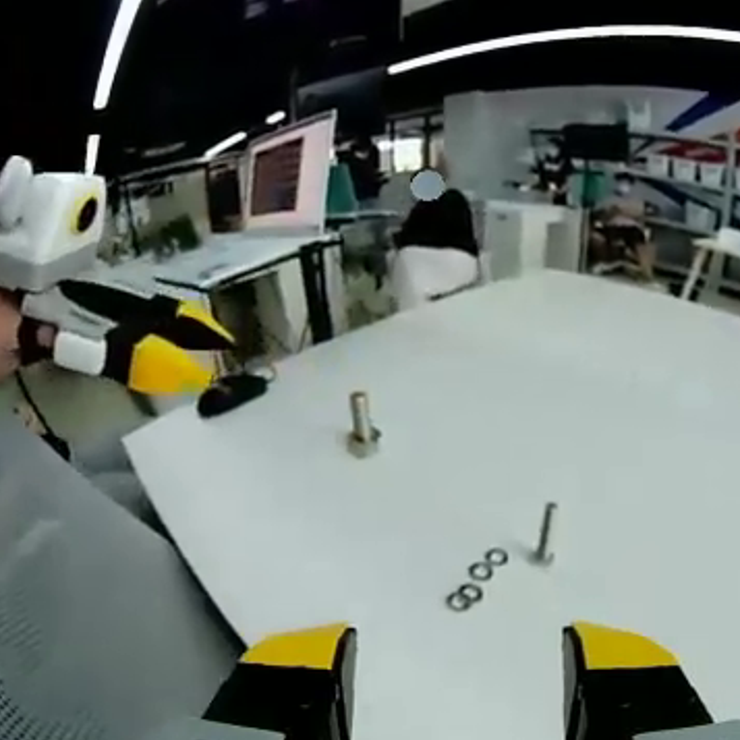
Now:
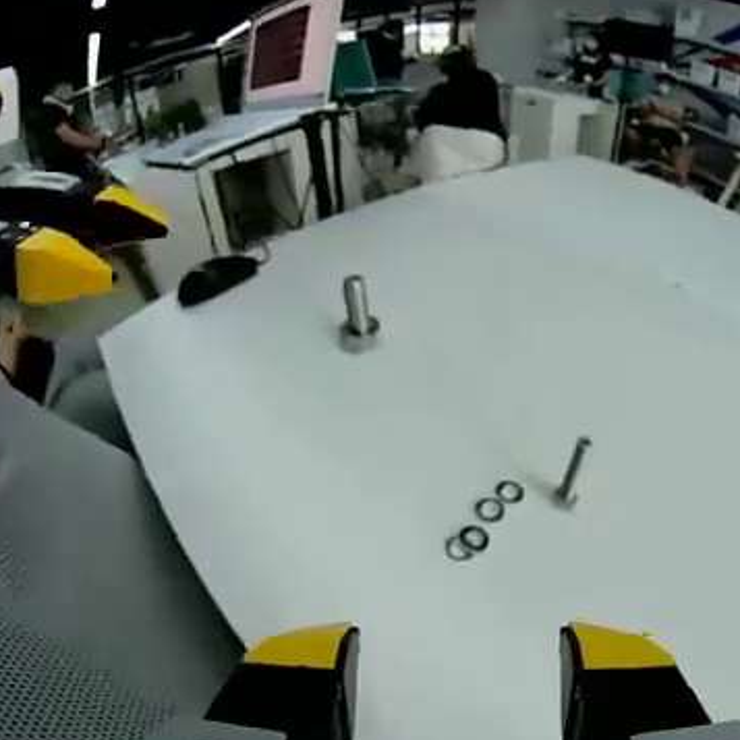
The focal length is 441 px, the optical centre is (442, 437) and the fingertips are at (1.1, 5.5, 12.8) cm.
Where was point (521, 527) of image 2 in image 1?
[508, 583]
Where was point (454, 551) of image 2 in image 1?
[454, 603]
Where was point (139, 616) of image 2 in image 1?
[181, 668]
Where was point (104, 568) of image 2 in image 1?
[143, 627]
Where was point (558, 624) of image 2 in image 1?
[560, 627]
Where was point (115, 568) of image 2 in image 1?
[153, 629]
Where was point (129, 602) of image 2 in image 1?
[171, 656]
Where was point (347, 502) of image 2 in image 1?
[361, 572]
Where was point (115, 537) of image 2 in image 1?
[154, 604]
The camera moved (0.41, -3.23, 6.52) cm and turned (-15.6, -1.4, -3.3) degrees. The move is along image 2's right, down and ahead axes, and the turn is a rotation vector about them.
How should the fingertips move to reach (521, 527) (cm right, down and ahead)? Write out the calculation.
In image 1: (508, 583)
Lens distortion: too large to triangulate
Depth ≈ 26.8 cm
Right of the camera ≈ 4.9 cm
Down from the camera ≈ 5.6 cm
Offset = (right, down, depth) − fingertips = (4.9, 5.6, 26.8) − (1.1, 5.5, 12.8) = (3.8, 0.1, 14.0) cm
Between the fingers? no
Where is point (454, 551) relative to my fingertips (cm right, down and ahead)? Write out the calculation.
In image 1: (454, 603)
Lens distortion: too large to triangulate
Depth ≈ 25.8 cm
Right of the camera = (x − centre x) × depth / focal length = (454 − 442) × 25.8 / 441 = 0.7 cm
Down from the camera = (y − centre y) × depth / focal length = (551 − 437) × 25.8 / 441 = 6.7 cm
Offset = (right, down, depth) − fingertips = (0.7, 6.7, 25.8) − (1.1, 5.5, 12.8) = (-0.4, 1.2, 13.0) cm
Between the fingers? no
